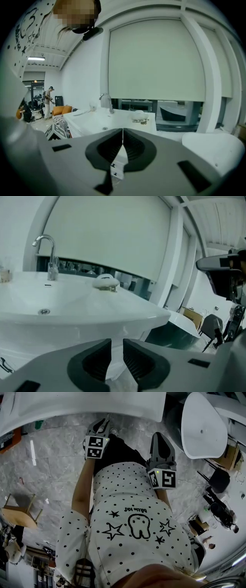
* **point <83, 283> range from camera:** 18.7 inches
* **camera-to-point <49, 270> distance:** 12.5 inches
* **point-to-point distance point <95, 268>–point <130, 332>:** 52.9 inches
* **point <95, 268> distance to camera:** 50.8 inches
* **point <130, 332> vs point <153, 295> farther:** Point <153, 295>
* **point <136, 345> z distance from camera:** 3.0 inches
